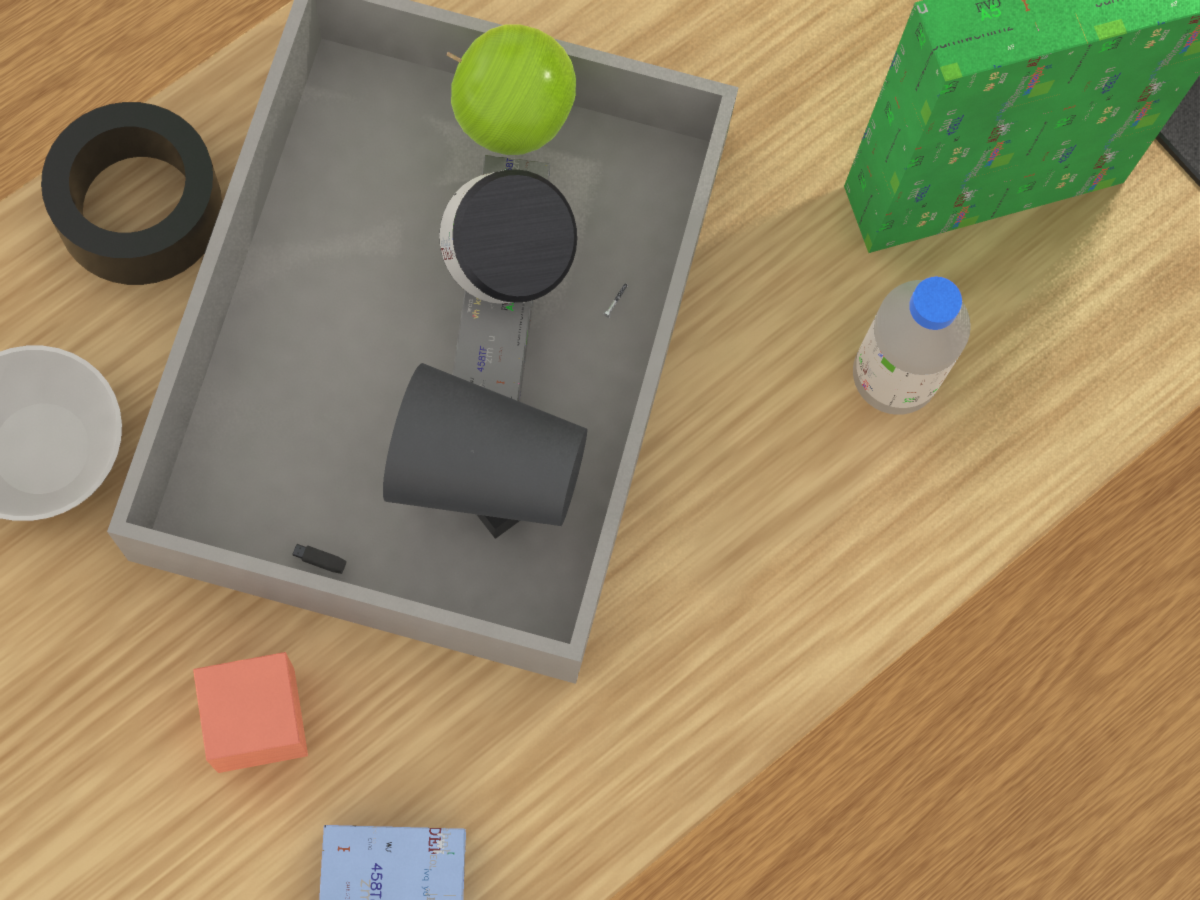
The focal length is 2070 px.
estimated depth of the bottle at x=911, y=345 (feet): 4.2
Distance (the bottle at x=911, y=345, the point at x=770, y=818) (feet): 2.6
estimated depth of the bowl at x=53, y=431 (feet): 4.5
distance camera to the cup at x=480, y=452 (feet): 4.1
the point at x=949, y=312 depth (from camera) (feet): 4.2
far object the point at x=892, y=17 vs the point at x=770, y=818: point at x=770, y=818
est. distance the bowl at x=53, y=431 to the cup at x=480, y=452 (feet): 1.0
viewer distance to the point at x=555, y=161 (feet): 4.7
